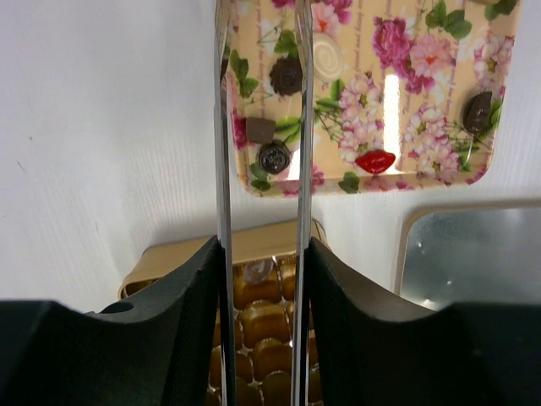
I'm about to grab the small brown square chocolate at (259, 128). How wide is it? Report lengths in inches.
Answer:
0.9 inches
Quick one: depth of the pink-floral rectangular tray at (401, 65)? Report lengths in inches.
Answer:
10.1 inches
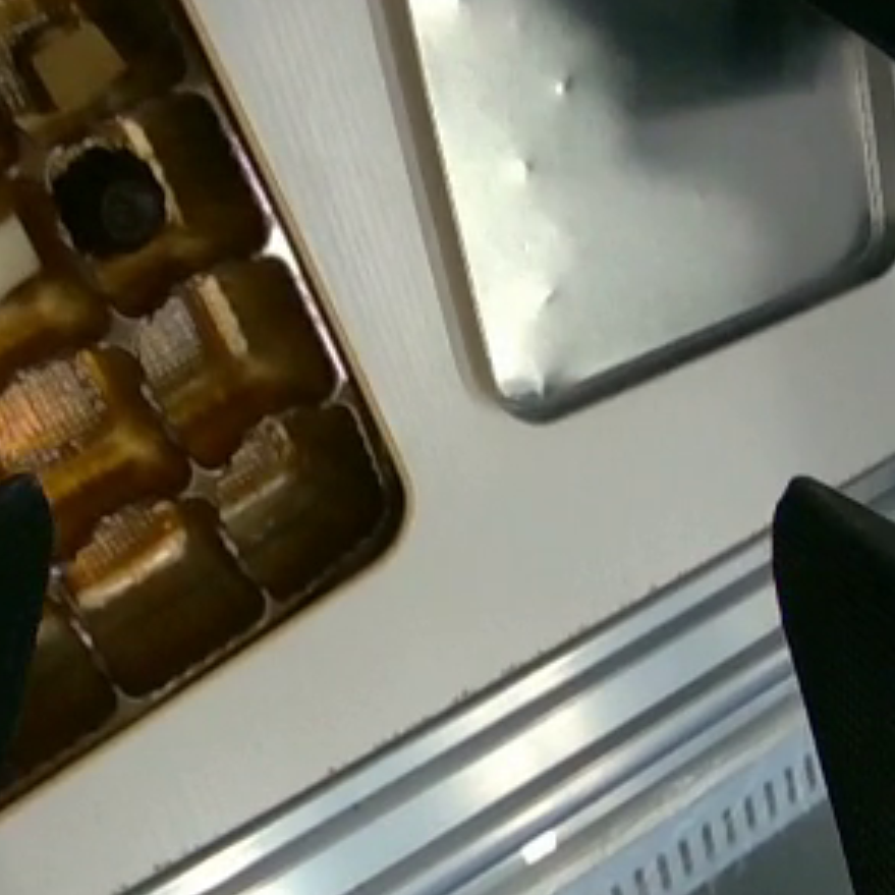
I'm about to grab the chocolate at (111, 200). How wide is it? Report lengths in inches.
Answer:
0.9 inches
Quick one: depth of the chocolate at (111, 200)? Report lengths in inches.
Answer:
11.3 inches
